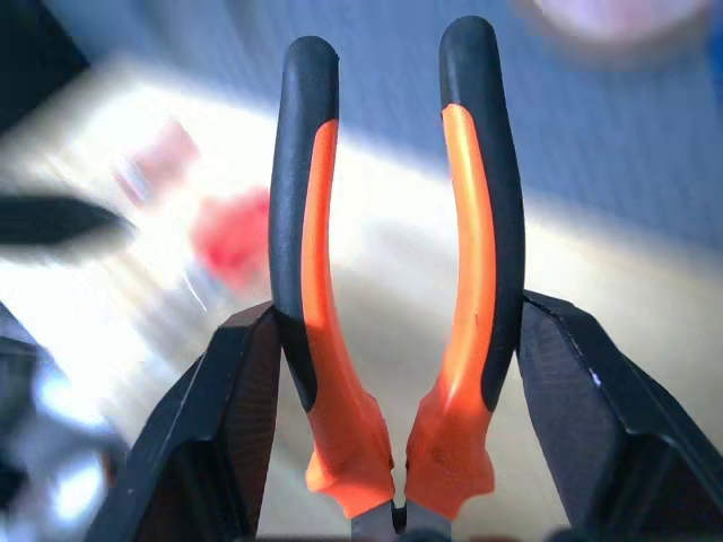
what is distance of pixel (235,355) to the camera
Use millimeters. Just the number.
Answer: 73
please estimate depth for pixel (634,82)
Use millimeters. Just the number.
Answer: 252
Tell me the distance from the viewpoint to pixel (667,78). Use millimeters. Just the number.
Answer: 239
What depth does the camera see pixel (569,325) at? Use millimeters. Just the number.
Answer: 77
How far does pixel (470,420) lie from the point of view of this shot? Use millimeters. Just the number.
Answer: 88
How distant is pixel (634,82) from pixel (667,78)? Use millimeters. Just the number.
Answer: 17
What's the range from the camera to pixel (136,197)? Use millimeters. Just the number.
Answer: 438
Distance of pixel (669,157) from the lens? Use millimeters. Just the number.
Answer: 275
